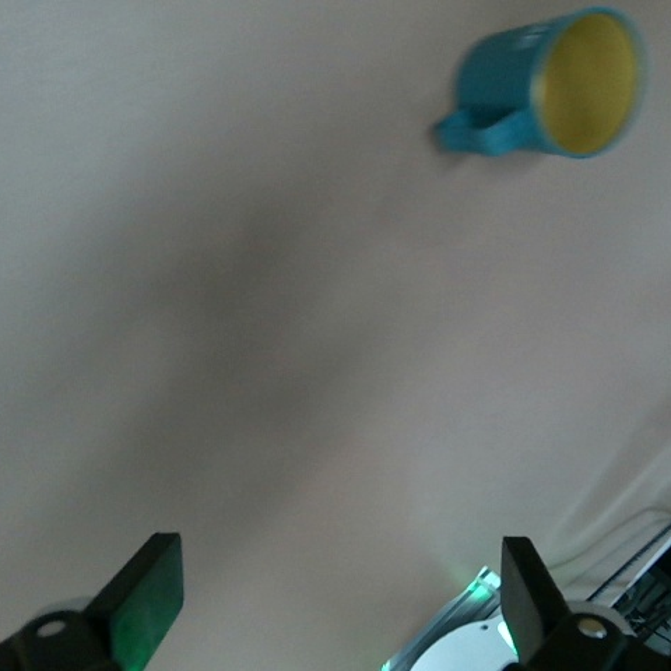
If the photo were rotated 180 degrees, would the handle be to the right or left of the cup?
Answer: right
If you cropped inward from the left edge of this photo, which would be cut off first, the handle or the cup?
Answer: the handle
